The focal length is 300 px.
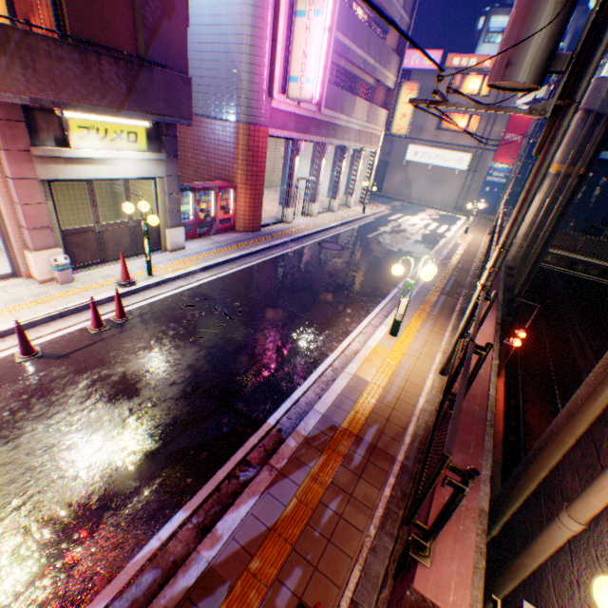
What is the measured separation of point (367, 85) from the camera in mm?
21656

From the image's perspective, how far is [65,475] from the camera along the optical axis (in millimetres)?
4312

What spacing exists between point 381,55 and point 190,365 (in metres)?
21.9

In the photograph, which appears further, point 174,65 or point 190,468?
point 174,65

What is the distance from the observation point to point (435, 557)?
302 cm

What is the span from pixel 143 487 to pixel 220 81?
46.3ft

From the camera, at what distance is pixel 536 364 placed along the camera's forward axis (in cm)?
2169

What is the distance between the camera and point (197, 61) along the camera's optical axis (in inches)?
493

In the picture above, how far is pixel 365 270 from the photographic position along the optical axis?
13.2m

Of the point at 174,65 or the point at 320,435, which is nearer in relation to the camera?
the point at 320,435

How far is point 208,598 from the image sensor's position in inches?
129

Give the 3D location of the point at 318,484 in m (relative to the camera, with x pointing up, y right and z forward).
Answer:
(-2.67, 0.22, 4.49)

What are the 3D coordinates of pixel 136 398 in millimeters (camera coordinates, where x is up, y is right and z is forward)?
(-1751, -3107, 5633)

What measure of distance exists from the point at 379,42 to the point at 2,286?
21.9m

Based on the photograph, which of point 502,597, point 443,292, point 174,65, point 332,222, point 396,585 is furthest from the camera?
point 332,222

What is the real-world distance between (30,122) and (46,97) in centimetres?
122

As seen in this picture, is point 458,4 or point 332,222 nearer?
point 332,222

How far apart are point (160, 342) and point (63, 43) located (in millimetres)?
6425

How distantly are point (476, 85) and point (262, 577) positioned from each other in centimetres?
3726

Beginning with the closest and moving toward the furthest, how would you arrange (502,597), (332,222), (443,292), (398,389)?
(502,597) < (398,389) < (443,292) < (332,222)

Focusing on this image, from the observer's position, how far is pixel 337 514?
13.7 ft

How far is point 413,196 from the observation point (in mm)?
33188

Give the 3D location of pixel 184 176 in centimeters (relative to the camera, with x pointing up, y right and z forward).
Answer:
(637, -595, 1516)
